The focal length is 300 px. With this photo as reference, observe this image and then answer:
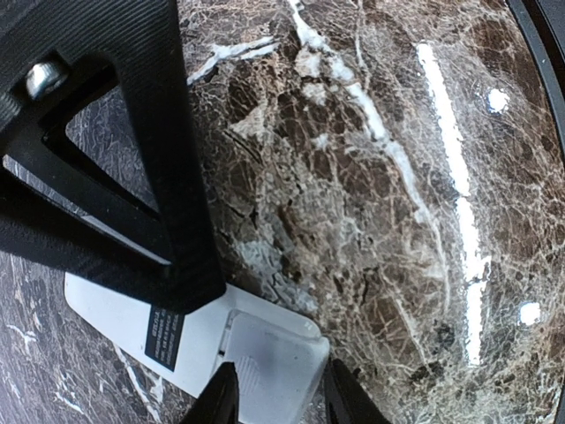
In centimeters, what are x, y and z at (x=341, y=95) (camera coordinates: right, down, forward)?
(2.5, -4.5, 10.9)

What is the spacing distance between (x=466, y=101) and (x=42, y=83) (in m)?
0.126

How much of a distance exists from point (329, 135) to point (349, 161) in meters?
0.012

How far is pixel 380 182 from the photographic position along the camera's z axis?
10.5 cm

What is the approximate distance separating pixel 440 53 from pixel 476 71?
0.053ft

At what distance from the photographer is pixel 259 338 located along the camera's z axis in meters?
0.098

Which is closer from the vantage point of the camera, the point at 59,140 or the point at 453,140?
the point at 59,140

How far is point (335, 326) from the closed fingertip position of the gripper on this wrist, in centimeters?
2.9

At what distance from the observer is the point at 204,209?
0.065 meters

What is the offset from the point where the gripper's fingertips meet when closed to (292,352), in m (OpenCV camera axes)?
(0.003, -0.007, 0.002)

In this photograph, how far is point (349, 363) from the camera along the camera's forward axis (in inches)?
4.24

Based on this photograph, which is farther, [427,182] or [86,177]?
[427,182]

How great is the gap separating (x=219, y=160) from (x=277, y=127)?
0.028m

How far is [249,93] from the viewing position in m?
0.120

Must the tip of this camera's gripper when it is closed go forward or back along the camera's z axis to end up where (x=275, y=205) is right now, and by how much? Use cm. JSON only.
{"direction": "forward", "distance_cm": 2.5}

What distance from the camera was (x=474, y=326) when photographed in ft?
0.304

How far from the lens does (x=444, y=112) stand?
3.80 inches

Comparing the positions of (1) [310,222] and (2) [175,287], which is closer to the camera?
(2) [175,287]

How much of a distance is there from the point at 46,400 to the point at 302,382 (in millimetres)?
264

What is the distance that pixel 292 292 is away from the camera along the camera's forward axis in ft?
0.377

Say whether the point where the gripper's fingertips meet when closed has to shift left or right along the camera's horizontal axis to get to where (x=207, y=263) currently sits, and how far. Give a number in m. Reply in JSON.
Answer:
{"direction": "left", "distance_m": 0.019}

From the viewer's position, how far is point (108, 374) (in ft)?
0.495

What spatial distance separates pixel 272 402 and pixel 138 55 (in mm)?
112

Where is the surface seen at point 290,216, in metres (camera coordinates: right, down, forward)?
(0.006, 0.001, 0.115)

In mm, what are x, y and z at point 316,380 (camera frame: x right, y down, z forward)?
(14, 58, 94)
